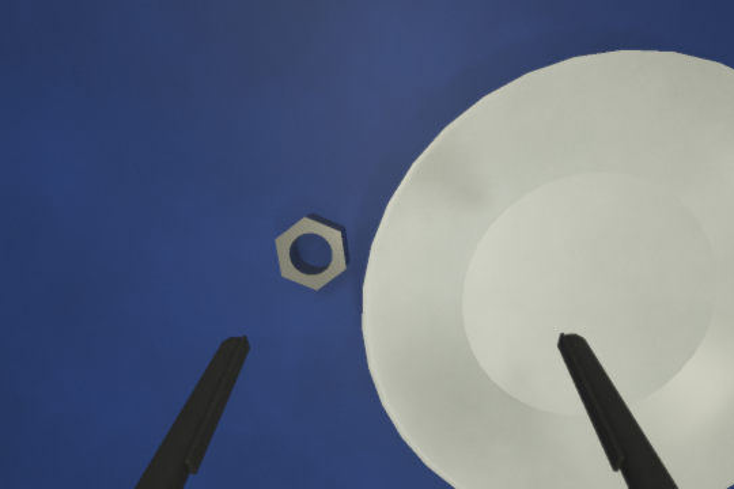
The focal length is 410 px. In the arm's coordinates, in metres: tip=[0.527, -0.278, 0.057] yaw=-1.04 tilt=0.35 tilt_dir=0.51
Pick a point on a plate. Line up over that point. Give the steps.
Plate: pixel (617, 253)
Where the gripper would land: (402, 285)
Offset right in the picture: about 0.090 m
Offset up in the picture: about 0.009 m
Picture right, in the arm's axes = (cos(yaw), sin(yaw)) = (cos(-1.04), sin(-1.04)) = (0.506, -0.862)
Picture up, in the arm's axes = (-sin(yaw), cos(yaw)) = (0.862, 0.506)
Move = offset right * picture right + offset up * picture up = 0.090 * (0.506, -0.862) + 0.009 * (0.862, 0.506) = (0.053, -0.073) m
Target = tip + move = (0.527, -0.278) + (0.053, -0.073) = (0.580, -0.351) m
Length of the move = sqrt(0.053^2 + (-0.073)^2) = 0.090 m
Lined up to begin with (within 0.02 m)? 0.090 >= 0.02, so no
